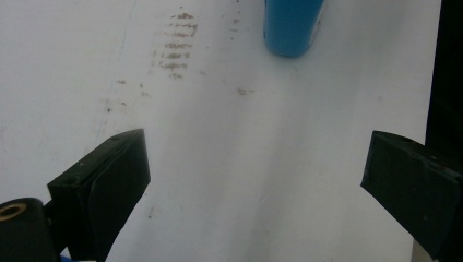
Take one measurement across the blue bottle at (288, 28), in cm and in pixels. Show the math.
Actual size ≈ 4.1 cm
Opposite edges: (264, 28), (317, 28)
Size in the image = 317 - 264 = 53 px
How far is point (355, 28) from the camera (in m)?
0.22
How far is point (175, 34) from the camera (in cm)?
24.6
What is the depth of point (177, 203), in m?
0.22
